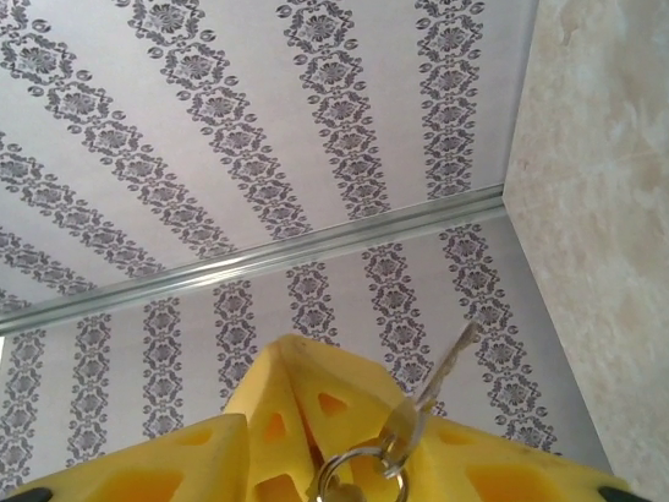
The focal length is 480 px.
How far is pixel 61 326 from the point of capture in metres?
0.88

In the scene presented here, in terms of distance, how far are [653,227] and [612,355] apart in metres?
0.18

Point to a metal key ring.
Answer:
(354,495)

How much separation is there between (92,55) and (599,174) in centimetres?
48.3

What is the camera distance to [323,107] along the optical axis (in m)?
0.58

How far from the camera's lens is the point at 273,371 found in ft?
0.33

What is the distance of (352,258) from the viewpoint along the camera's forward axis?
822 mm

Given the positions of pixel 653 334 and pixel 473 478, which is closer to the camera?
pixel 473 478

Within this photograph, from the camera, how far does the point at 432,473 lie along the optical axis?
2.72 inches

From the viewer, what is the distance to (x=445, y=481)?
6.5cm

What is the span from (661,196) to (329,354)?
0.33 metres

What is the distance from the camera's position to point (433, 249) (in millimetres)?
800

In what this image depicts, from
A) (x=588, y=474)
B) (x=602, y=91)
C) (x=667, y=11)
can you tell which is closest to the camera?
(x=588, y=474)

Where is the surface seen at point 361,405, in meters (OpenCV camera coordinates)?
(0.006, 0.032, 0.100)

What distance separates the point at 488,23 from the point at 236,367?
1.970ft

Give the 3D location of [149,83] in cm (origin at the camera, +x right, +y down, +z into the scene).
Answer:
(-19.6, -17.7, 50.3)

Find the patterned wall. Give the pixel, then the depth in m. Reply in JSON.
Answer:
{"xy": [176, 176], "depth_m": 0.641}

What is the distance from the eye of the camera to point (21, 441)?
31.30 inches

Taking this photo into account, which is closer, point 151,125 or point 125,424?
point 151,125
